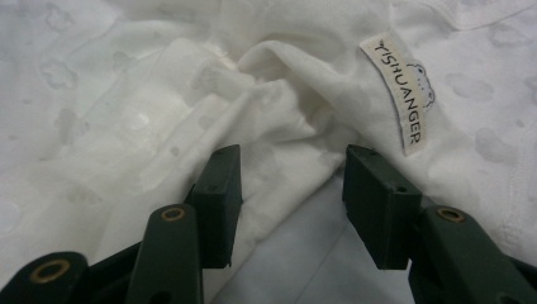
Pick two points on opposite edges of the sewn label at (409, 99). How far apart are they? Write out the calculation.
Real size: about 3.2 cm
Edges: (382, 34), (425, 135)
Size in pixels = sqrt((425 - 382)^2 + (135 - 34)^2) = 110 px
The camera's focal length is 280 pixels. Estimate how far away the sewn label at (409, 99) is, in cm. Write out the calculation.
Depth = focal length * real size / size in pixels = 280 * 3.2 / 110 = 8.1 cm
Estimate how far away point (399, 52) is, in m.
0.079
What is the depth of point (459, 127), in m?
0.122
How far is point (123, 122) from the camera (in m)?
0.122
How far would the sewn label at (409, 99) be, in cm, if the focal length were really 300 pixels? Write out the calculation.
Depth = focal length * real size / size in pixels = 300 * 3.2 / 110 = 8.7 cm
